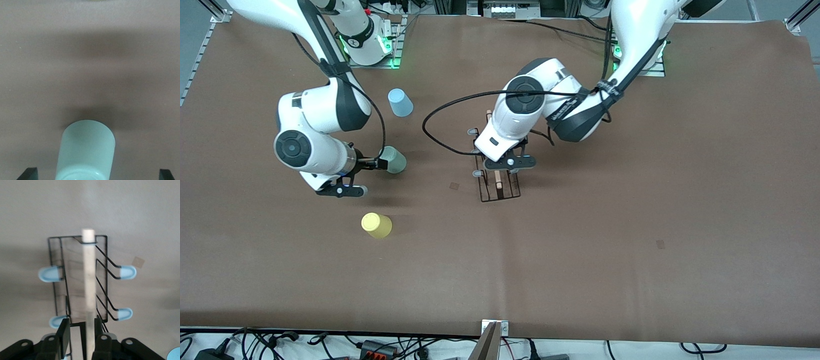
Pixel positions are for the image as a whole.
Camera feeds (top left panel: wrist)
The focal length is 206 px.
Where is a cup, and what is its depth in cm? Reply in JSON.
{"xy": [85, 164], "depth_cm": 21.2}
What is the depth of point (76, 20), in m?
0.228
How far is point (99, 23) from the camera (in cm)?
23.0
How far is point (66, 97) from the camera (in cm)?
26.3
